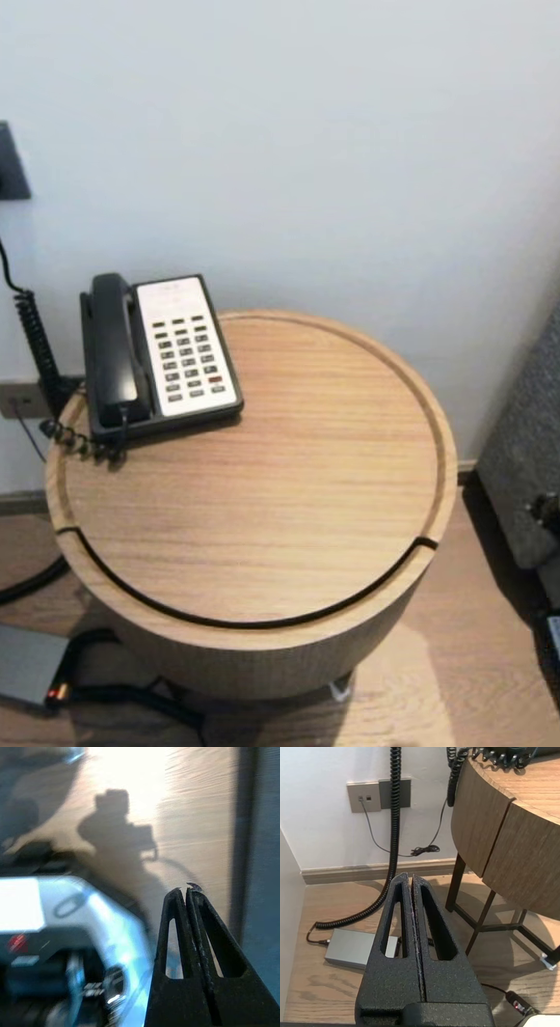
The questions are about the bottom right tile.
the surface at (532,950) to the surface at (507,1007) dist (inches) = 8.0
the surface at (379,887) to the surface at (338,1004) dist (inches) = 16.2
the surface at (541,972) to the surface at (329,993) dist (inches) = 23.9
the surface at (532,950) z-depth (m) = 0.804
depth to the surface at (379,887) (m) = 0.905
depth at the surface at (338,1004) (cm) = 65.6
